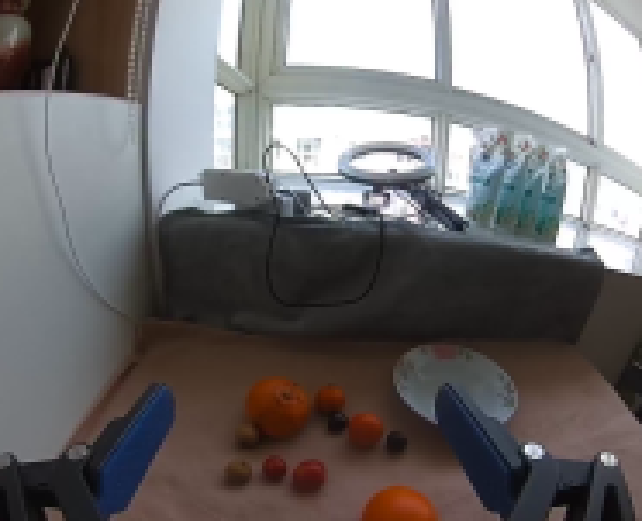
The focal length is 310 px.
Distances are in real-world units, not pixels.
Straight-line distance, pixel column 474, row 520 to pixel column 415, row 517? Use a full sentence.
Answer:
The distance separating pixel column 474, row 520 and pixel column 415, row 517 is roughly 100 millimetres.
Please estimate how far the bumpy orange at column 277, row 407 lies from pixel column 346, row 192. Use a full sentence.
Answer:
distance from the bumpy orange at column 277, row 407 to pixel column 346, row 192 is roughly 856 millimetres
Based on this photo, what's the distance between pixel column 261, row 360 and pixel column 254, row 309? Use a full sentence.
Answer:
The 3D distance between pixel column 261, row 360 and pixel column 254, row 309 comes to 83 millimetres.
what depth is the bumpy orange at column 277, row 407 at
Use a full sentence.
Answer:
The camera's distance to the bumpy orange at column 277, row 407 comes out to 299 millimetres.
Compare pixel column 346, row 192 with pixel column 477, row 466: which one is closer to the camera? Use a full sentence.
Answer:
Comparing pixel column 346, row 192 with pixel column 477, row 466, the nearer to the camera is pixel column 477, row 466.
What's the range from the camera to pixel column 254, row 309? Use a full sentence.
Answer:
In this image, the depth of pixel column 254, row 309 is roughly 477 millimetres.
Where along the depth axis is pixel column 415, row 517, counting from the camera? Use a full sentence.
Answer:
The camera's distance to pixel column 415, row 517 comes out to 167 millimetres.
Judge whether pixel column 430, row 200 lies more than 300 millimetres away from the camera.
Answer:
Yes.
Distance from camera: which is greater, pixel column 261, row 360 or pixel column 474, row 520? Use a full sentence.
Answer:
Comparing how far pixel column 261, row 360 and pixel column 474, row 520 are from the camera, the farther is pixel column 261, row 360.
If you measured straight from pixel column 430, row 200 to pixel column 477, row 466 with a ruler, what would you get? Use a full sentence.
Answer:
The 3D distance between pixel column 430, row 200 and pixel column 477, row 466 comes to 520 millimetres.
